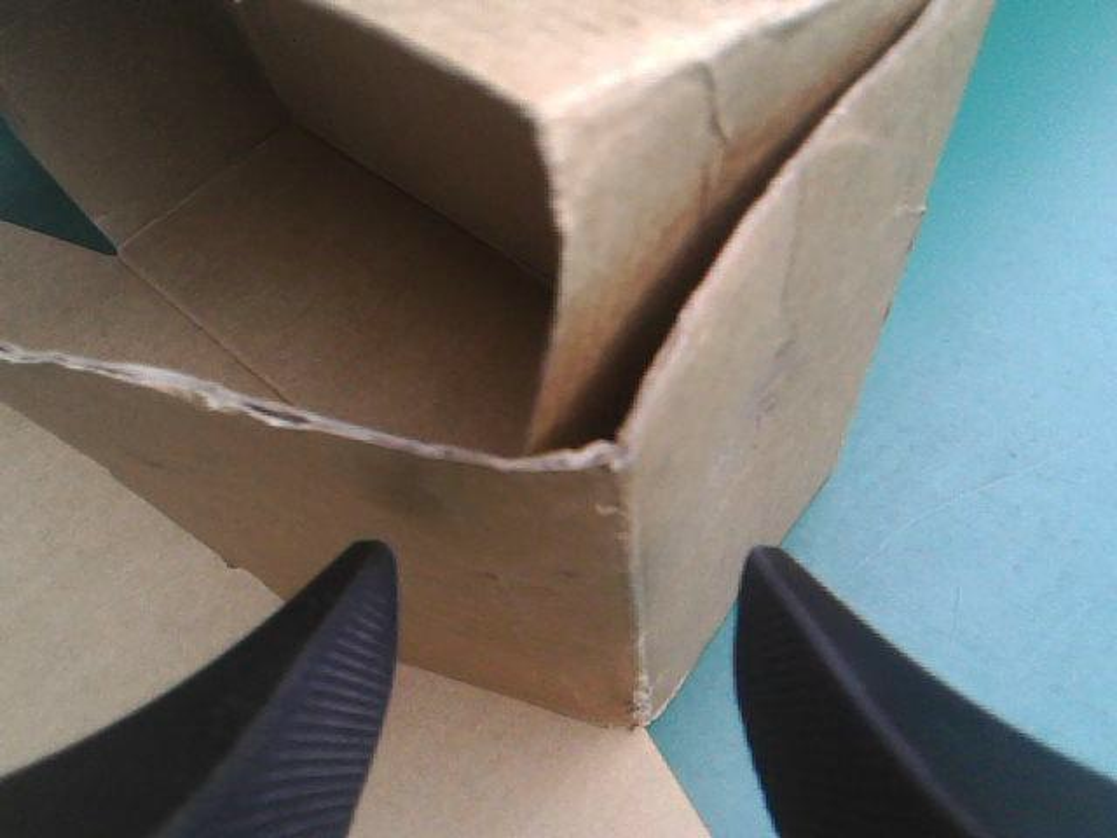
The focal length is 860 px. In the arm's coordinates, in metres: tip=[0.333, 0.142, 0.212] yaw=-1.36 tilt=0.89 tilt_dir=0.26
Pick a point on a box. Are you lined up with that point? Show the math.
Box: at (301, 362)
Going straight down, the gripper lands at: (582, 743)
Error right in the picture: about -0.099 m
Error up in the picture: about 0.124 m
Picture right, in the arm's axes = (cos(yaw), sin(yaw)) = (cos(-1.36), sin(-1.36)) = (0.209, -0.978)
Picture up, in the arm's axes = (-sin(yaw), cos(yaw)) = (0.978, 0.209)
Move = error right * picture right + error up * picture up = -0.099 * (0.209, -0.978) + 0.124 * (0.978, 0.209) = (0.101, 0.123) m
New position = tip + move = (0.333, 0.142) + (0.101, 0.123) = (0.434, 0.265) m
Distance to move = sqrt(0.101^2 + 0.123^2) = 0.159 m
Lined up (within 0.02 m)? 0.159 >= 0.02, so no
